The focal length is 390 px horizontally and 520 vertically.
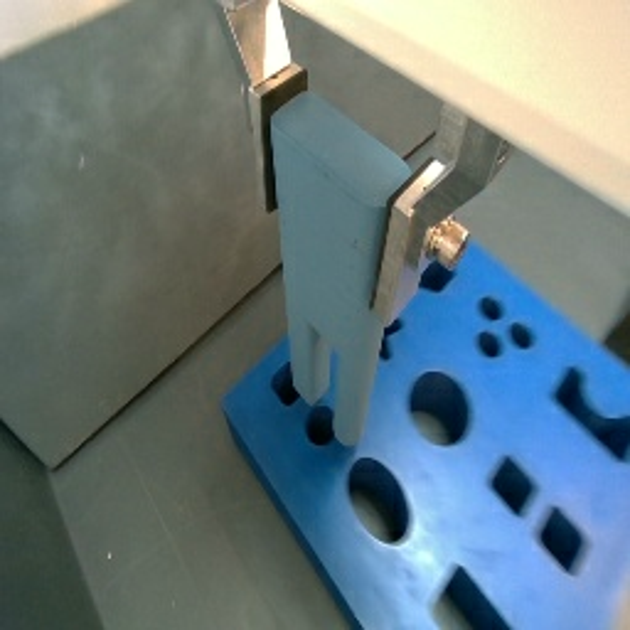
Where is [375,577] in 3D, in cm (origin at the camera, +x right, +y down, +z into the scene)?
(3.9, 11.2, 22.0)

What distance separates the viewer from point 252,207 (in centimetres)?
35.6

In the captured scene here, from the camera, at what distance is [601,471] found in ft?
0.806

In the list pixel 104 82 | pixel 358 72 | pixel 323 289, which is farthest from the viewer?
pixel 358 72

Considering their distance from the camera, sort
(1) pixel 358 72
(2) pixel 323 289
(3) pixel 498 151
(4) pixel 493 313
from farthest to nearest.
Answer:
(1) pixel 358 72
(4) pixel 493 313
(2) pixel 323 289
(3) pixel 498 151

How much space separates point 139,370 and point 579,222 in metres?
0.465

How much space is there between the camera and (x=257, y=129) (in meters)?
0.136

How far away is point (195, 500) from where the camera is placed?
0.292 meters

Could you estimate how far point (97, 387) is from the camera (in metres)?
0.306

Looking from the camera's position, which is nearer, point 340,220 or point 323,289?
point 340,220

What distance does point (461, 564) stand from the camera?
223 mm

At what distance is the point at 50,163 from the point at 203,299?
0.442 feet

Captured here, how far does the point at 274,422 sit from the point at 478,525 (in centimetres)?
13.7

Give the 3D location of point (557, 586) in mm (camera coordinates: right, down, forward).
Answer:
(142, 115, 217)

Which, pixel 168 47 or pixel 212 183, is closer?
pixel 168 47

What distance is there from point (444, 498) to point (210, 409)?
0.624 feet

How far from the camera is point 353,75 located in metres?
0.387

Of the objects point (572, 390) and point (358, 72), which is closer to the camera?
point (572, 390)

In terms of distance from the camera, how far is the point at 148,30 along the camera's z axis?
27.8 cm

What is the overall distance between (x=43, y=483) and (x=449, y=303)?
0.331m

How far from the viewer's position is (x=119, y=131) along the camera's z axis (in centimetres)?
28.0

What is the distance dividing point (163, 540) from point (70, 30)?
0.891 feet

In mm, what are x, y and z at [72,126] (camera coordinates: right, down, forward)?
(-162, -99, 264)
